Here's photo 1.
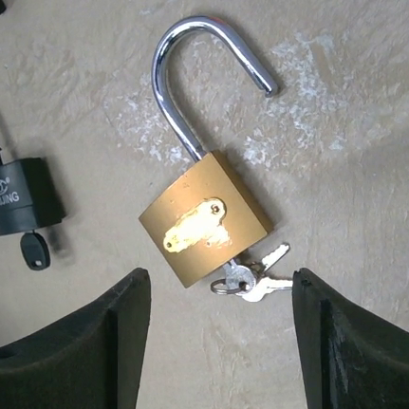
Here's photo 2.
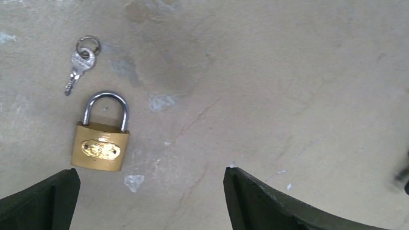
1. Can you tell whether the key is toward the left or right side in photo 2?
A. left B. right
A
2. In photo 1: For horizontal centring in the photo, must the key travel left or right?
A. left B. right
A
